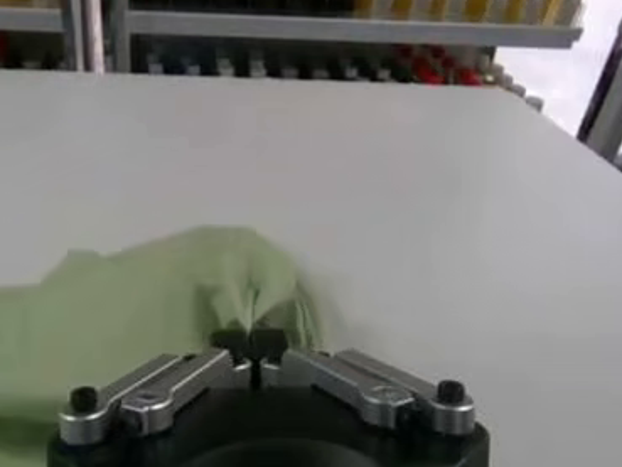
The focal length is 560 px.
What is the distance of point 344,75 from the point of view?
4.066ft

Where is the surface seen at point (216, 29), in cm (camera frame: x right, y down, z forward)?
(-17.4, -37.5, 100.3)

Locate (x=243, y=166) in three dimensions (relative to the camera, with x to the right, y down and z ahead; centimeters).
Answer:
(-4.9, -4.8, 39.5)

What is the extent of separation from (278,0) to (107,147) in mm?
744

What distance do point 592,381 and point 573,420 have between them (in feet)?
0.095

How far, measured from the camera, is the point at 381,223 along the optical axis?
0.357 metres

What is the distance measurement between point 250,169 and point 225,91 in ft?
0.466

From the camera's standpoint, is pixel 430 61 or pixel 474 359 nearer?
pixel 474 359

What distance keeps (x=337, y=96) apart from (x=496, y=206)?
0.648 feet

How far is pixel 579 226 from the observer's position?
15.23 inches

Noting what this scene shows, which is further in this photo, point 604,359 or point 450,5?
point 450,5

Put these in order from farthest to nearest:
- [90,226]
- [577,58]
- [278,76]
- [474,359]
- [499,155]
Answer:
[577,58], [278,76], [499,155], [90,226], [474,359]

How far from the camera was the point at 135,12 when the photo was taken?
0.951 meters

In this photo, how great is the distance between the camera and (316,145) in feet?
1.430

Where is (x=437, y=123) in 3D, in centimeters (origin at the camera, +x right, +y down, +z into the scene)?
(10.7, -9.5, 50.0)

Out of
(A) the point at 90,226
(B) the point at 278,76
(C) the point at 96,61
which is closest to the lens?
(A) the point at 90,226

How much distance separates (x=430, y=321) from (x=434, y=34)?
3.008 ft

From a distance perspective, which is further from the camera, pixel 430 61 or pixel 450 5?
pixel 430 61

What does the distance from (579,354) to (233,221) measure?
0.630 feet

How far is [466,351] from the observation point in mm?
277

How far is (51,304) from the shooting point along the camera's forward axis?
248 millimetres

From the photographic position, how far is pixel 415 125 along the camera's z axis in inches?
19.31

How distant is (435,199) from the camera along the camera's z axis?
393 mm
